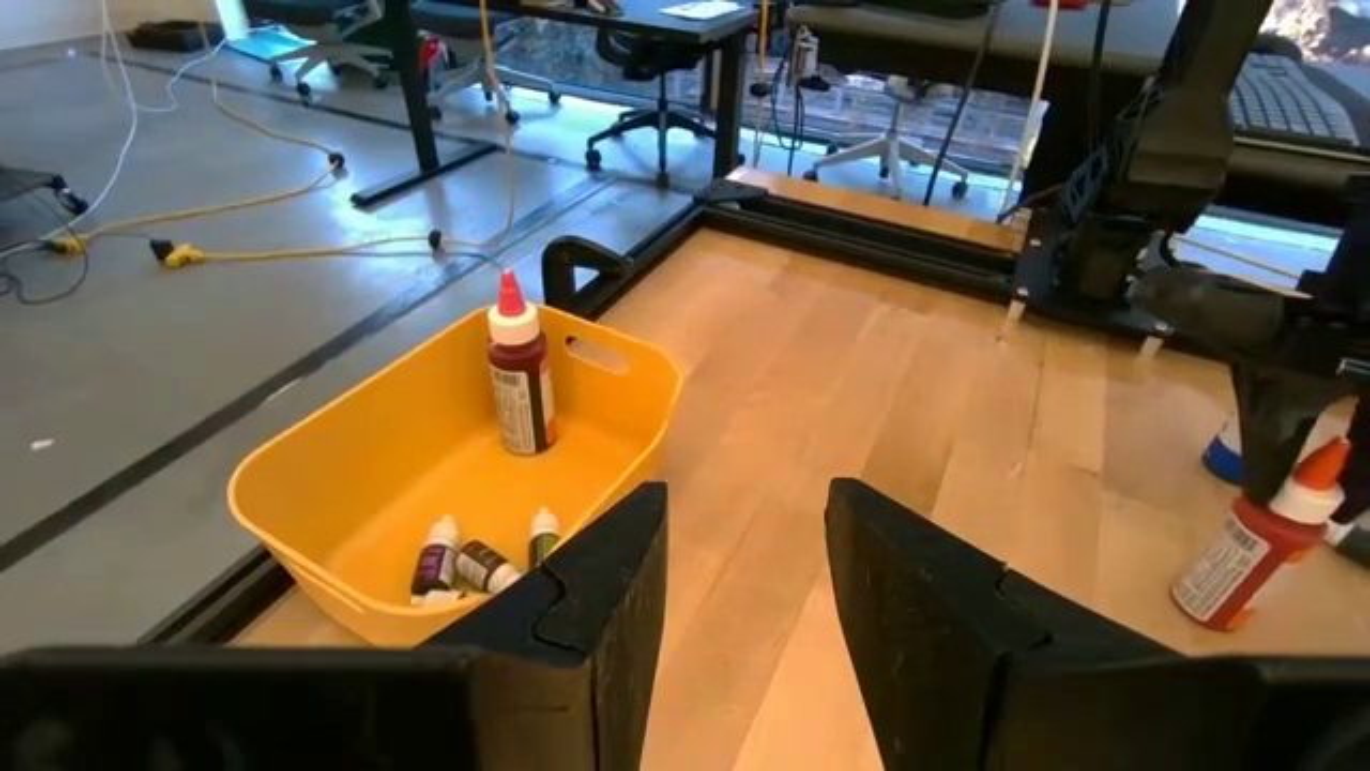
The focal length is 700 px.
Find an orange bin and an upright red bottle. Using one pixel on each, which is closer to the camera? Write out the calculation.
Orange bin: pixel (322, 463), depth ~ 35.1 cm
Upright red bottle: pixel (514, 386), depth ~ 40.7 cm
Comparison: 35.1 < 40.7
Closer: orange bin
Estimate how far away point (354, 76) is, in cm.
398.5
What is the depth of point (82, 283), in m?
2.201
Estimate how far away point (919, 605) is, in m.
0.073
